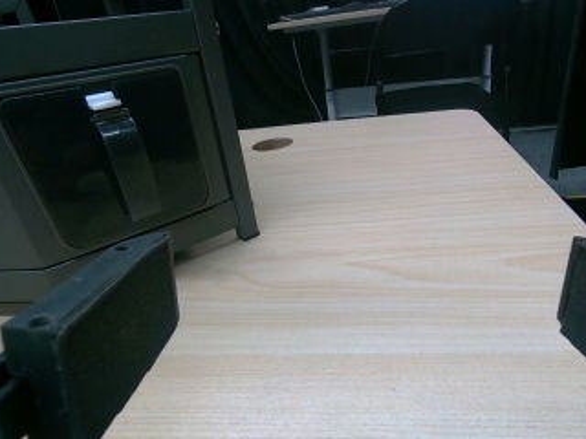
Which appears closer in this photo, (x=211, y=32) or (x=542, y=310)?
(x=542, y=310)

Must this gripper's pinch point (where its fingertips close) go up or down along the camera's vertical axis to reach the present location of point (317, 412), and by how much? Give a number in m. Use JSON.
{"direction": "down", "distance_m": 0.098}

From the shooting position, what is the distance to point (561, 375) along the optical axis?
205 millimetres

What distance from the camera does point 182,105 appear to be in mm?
323

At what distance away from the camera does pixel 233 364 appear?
25.7 centimetres

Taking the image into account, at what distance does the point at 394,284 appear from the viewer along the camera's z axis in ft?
0.990

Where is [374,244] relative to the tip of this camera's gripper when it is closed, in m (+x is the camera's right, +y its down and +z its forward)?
(0.056, 0.016, 0.248)

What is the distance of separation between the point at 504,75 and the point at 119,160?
1568mm

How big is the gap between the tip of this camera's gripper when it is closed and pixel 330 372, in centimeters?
15.2

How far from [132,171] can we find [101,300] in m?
0.246

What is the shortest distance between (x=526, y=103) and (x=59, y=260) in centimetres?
259.2

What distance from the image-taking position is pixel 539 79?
217.4 centimetres

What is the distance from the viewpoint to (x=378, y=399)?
214 millimetres

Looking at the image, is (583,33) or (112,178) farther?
(583,33)

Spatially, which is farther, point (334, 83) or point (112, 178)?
point (334, 83)

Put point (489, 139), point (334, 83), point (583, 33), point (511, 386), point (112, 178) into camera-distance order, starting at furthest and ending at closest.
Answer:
1. point (334, 83)
2. point (583, 33)
3. point (489, 139)
4. point (112, 178)
5. point (511, 386)

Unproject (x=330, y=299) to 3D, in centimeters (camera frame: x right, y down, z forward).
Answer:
(2.9, 6.0, 30.0)

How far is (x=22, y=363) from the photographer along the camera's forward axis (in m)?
0.061

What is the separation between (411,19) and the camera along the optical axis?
48.57 inches

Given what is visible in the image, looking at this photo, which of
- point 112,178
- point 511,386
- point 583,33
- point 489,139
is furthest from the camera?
point 583,33

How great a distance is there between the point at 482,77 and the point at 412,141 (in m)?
1.526

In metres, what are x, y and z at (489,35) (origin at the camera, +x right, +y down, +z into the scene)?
(0.678, -0.635, 1.311)

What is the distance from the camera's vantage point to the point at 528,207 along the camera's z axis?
374mm

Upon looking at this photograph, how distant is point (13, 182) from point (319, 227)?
0.248m

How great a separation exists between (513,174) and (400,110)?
1.069 meters

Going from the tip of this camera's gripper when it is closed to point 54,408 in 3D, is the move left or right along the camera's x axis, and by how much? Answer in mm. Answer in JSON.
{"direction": "left", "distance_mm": 54}

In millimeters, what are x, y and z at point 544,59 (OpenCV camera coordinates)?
(1425, -909, 2124)
